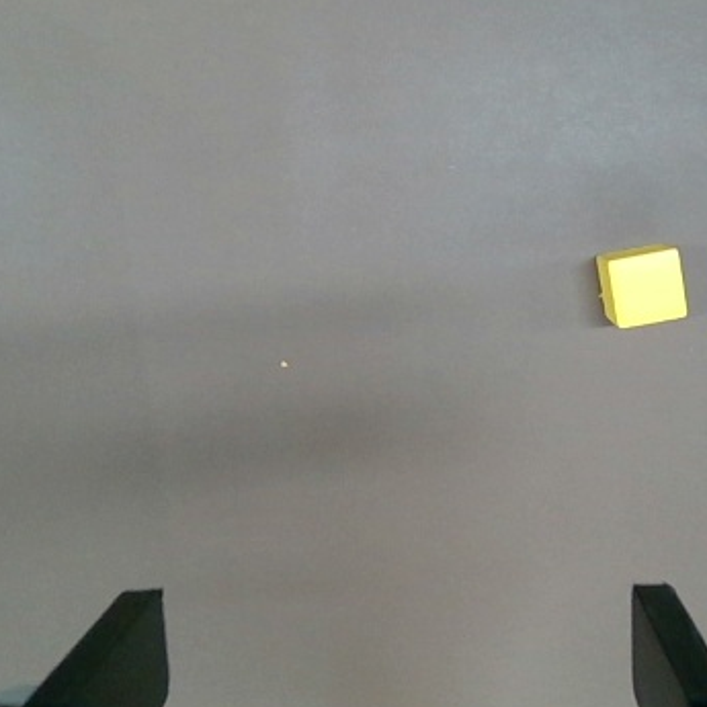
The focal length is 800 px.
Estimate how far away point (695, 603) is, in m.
0.639
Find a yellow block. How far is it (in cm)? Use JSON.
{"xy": [644, 294], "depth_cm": 55.3}
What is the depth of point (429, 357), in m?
0.610
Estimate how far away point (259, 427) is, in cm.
61.9
